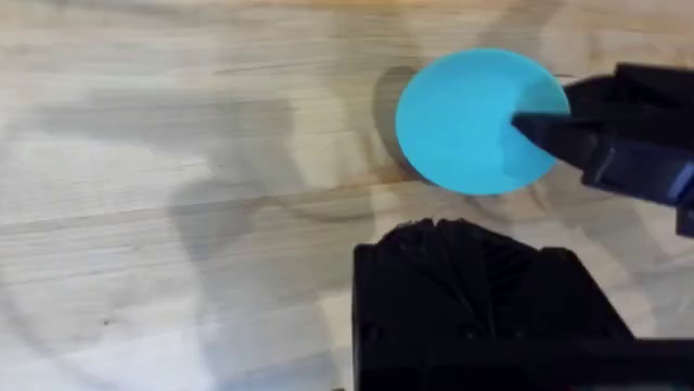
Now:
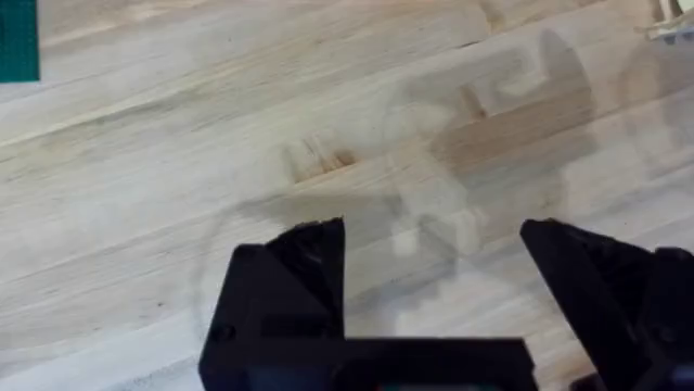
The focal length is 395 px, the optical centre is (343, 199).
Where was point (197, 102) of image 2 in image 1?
[233, 32]
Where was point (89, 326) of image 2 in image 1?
out of view
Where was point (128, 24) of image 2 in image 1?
out of view
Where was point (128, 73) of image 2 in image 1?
out of view
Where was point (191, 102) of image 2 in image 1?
[223, 28]
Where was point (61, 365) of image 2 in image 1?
out of view
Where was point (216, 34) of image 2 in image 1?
out of view
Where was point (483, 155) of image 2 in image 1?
[539, 206]
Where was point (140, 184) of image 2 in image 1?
[112, 131]
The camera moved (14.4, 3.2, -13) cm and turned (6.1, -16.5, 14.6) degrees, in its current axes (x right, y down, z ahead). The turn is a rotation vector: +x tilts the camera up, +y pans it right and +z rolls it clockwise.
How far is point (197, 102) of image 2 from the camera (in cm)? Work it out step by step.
Same point in image 1: (233, 32)
Lens distortion: small
With the camera's turn undone = (233, 32) rotated by (-6.1, 16.5, -14.6) degrees = (320, 102)
Shift in x = 320 - 197 = 123 px
Pixels from centre = 320 - 343 = -23 px
Depth = (focal length * move right - pixels from centre * move ahead) / shift = (395 * 14.4 - (-23) * (-13)) / 123 = (5688 - 299) / 123 = 5389 / 123 = 43.8 cm
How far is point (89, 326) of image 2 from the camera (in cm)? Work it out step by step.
Same point in image 1: out of view, so can't triangulate
Depth by eye ≈ 41.3 cm
